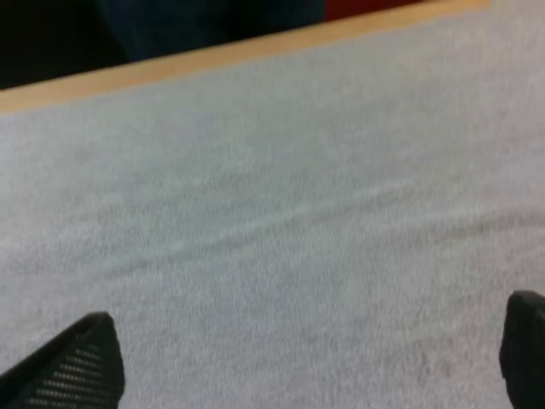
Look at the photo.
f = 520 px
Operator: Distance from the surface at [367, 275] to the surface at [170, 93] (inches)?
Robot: 12.0in
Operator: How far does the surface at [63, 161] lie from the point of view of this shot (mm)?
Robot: 511mm
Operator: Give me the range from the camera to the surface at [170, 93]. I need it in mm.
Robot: 566mm
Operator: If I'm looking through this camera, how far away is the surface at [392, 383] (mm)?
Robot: 346mm
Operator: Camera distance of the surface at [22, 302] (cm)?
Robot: 41.6cm
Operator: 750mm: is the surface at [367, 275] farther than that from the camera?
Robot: no
